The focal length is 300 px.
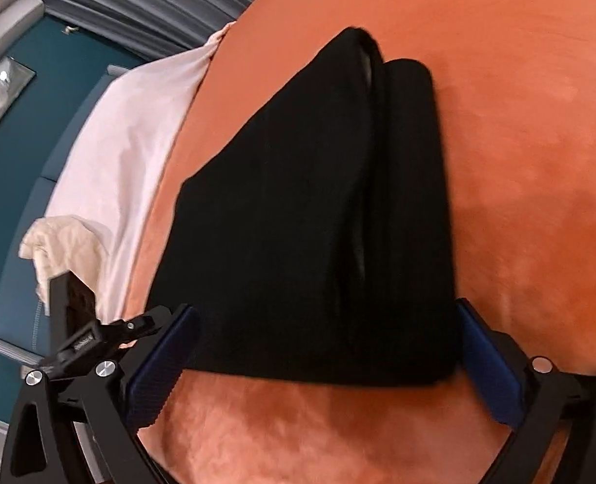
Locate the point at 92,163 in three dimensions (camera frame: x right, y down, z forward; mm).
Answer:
(-710, -245, 836)

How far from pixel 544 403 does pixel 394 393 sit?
3.18 inches

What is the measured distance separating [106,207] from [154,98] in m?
0.462

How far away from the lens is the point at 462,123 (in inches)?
5.29

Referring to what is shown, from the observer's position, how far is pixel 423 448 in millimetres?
98

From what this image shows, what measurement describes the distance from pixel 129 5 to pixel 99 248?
1.985 m

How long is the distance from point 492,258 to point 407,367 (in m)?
0.059

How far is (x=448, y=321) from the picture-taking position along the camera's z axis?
0.111 m

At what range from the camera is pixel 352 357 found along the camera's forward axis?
0.136 metres

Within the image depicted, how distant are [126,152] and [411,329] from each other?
1014 millimetres

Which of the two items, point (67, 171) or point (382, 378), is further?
point (67, 171)

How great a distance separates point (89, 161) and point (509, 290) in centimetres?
113.7

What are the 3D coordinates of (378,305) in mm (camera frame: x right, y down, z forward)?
(36, 29, 134)

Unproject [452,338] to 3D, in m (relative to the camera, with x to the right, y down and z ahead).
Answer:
(0.062, 0.041, 0.107)

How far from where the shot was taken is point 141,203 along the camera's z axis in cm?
81.7

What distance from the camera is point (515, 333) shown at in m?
0.089

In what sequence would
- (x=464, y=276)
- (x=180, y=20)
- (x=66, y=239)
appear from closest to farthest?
1. (x=464, y=276)
2. (x=66, y=239)
3. (x=180, y=20)

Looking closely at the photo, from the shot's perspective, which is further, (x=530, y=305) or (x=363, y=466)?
(x=363, y=466)

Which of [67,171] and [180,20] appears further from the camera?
[180,20]

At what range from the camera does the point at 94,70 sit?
5.437 ft

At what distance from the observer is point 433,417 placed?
102 mm

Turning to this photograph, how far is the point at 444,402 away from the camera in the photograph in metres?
0.101

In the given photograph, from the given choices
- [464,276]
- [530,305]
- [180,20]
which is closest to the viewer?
[530,305]
